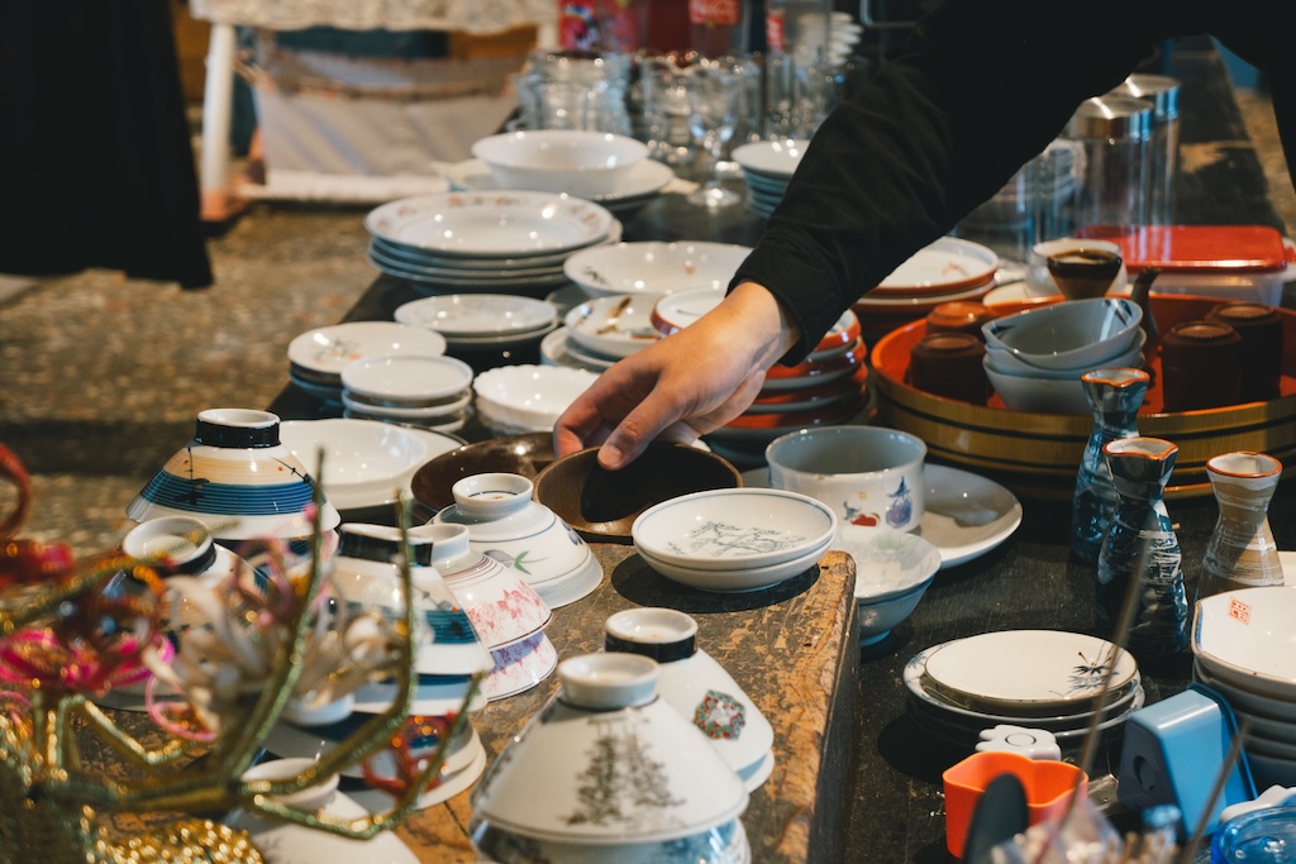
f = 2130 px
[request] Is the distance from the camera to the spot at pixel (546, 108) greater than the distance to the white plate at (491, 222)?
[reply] Yes.
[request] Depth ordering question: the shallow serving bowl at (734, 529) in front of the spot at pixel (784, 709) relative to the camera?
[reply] No.
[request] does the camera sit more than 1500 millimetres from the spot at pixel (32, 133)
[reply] Yes.
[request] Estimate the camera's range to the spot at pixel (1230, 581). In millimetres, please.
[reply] Around 1068 millimetres.
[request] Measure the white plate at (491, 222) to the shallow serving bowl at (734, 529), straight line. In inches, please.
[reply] Around 30.4 inches.
